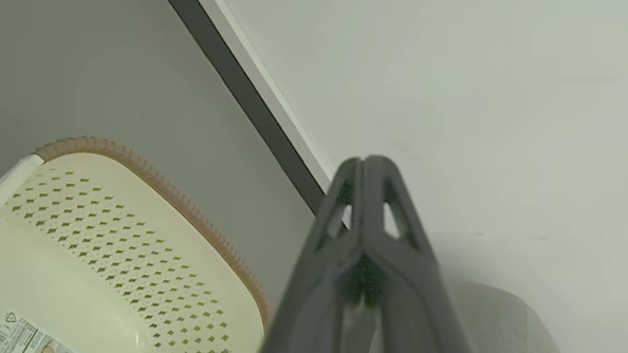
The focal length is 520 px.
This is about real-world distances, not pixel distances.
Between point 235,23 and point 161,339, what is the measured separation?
0.386 metres

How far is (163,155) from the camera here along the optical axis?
0.622 m

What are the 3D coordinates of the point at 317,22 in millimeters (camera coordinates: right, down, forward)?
(5, -191, 633)

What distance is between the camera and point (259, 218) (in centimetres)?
75.0

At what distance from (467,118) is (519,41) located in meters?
0.127

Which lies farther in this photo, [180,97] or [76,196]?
[180,97]

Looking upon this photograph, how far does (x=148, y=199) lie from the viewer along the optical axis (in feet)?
1.416

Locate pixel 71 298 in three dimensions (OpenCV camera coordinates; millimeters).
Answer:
(-231, 117, 511)

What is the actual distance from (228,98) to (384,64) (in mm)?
227

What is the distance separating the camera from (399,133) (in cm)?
71.7

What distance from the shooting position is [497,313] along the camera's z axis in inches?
28.15

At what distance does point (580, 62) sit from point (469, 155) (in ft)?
0.638

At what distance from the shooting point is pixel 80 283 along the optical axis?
1.699ft

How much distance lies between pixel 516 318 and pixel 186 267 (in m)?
0.472

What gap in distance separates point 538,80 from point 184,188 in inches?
17.85

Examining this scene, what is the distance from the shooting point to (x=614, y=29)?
1.781 ft

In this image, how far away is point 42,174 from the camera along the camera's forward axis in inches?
15.81

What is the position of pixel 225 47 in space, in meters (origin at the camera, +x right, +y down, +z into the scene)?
(-0.115, -0.171, 0.684)

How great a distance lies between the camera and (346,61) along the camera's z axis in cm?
66.0

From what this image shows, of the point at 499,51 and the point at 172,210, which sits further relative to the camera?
the point at 499,51
